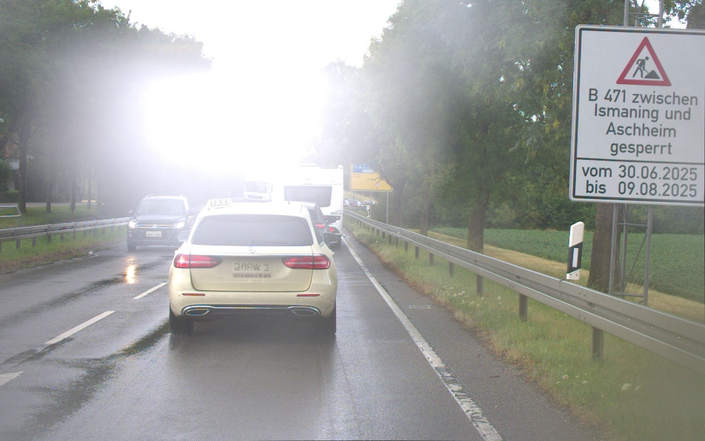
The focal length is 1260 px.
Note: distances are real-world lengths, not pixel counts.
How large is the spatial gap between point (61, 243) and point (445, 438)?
27.8 m

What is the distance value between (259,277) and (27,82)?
136 feet

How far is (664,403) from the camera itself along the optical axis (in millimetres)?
8846

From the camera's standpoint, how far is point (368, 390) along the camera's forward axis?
10.0 metres

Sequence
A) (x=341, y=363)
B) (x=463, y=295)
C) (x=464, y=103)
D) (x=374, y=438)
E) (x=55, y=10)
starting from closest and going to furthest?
(x=374, y=438) < (x=341, y=363) < (x=463, y=295) < (x=464, y=103) < (x=55, y=10)

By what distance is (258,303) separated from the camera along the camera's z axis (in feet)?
42.0

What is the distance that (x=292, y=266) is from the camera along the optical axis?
12956 millimetres

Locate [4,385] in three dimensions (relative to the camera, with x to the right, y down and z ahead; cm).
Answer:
(-277, 135, 1011)

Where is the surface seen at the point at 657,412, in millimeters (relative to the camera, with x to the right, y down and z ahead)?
(2095, 1329, 8577)

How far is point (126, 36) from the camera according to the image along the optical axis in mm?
63014

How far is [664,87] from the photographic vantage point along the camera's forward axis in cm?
1785

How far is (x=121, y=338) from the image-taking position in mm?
13525

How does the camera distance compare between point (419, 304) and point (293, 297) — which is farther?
point (419, 304)

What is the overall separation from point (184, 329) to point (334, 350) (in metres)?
1.80

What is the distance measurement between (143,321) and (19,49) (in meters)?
37.1

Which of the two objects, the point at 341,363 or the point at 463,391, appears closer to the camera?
the point at 463,391

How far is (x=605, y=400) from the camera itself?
8.91 meters

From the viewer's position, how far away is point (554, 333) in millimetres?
13621

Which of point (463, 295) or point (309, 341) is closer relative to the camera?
point (309, 341)

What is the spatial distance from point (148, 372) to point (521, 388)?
3.20 meters

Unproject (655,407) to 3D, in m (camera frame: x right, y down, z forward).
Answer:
(2.12, 1.32, 8.74)

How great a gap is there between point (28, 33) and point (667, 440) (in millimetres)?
46168

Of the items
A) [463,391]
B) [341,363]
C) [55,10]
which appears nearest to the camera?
[463,391]
